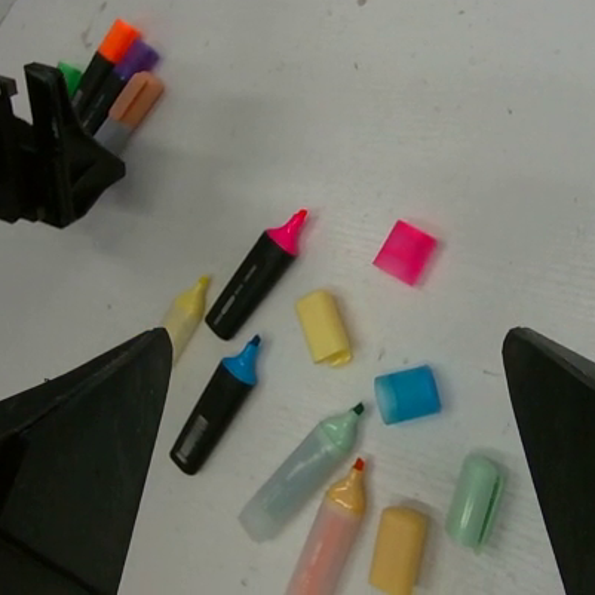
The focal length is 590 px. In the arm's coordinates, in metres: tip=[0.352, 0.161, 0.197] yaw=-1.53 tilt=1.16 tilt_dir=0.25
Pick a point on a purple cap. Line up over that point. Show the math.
Purple cap: at (143, 57)
Where the gripper would land: (488, 352)
Error right in the picture ≈ -0.250 m
Error up in the picture ≈ 0.233 m
Picture right, in the arm's axes = (cos(yaw), sin(yaw)) = (cos(-1.53), sin(-1.53)) = (0.041, -0.999)
Picture up, in the arm's axes = (-sin(yaw), cos(yaw)) = (0.999, 0.041)
Move = error right · picture right + error up · picture up = -0.250 · (0.041, -0.999) + 0.233 · (0.999, 0.041) = (0.223, 0.259) m
Goal = tip + move = (0.352, 0.161) + (0.223, 0.259) = (0.575, 0.420) m
Distance to move = √(0.223² + 0.259²) = 0.342 m
Lined up before moving (within 0.02 m)? 0.342 ≥ 0.02, so no
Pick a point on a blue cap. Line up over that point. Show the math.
Blue cap: at (407, 393)
Where the gripper would land: (488, 352)
Error right in the picture ≈ -0.042 m
Error up in the picture ≈ -0.021 m
Picture right, in the arm's axes = (cos(yaw), sin(yaw)) = (cos(-1.53), sin(-1.53)) = (0.041, -0.999)
Picture up, in the arm's axes = (-sin(yaw), cos(yaw)) = (0.999, 0.041)
Move = error right · picture right + error up · picture up = -0.042 · (0.041, -0.999) + (-0.021) · (0.999, 0.041) = (-0.023, 0.041) m
Goal = tip + move = (0.352, 0.161) + (-0.023, 0.041) = (0.329, 0.202) m
Distance to move = √((-0.023)² + 0.041²) = 0.047 m
Lined up before moving (within 0.02 m)? 0.047 ≥ 0.02, so no
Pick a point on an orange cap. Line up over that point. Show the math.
Orange cap: at (123, 34)
Where the gripper would land: (488, 352)
Error right in the picture ≈ -0.272 m
Error up in the picture ≈ 0.258 m
Picture right, in the arm's axes = (cos(yaw), sin(yaw)) = (cos(-1.53), sin(-1.53)) = (0.041, -0.999)
Picture up, in the arm's axes = (-sin(yaw), cos(yaw)) = (0.999, 0.041)
Move = error right · picture right + error up · picture up = -0.272 · (0.041, -0.999) + 0.258 · (0.999, 0.041) = (0.247, 0.282) m
Goal = tip + move = (0.352, 0.161) + (0.247, 0.282) = (0.599, 0.443) m
Distance to move = √(0.247² + 0.282²) = 0.375 m
Lined up before moving (within 0.02 m)? 0.375 ≥ 0.02, so no
